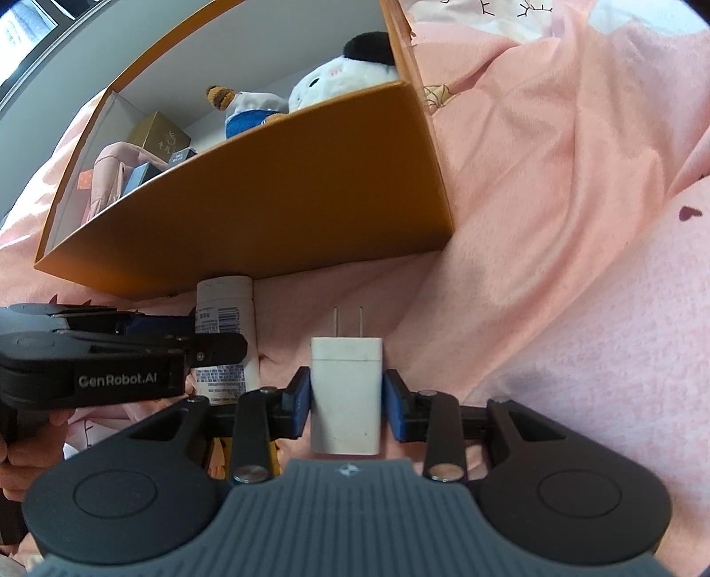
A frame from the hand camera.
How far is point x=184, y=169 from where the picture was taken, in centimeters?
10.4 centimeters.
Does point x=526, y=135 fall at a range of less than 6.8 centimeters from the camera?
No.
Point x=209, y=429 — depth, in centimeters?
8.2 centimeters.
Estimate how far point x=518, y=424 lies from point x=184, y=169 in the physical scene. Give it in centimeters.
13.7 centimeters.
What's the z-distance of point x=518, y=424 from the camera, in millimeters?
79 millimeters.
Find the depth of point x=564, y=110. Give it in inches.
5.7 inches.
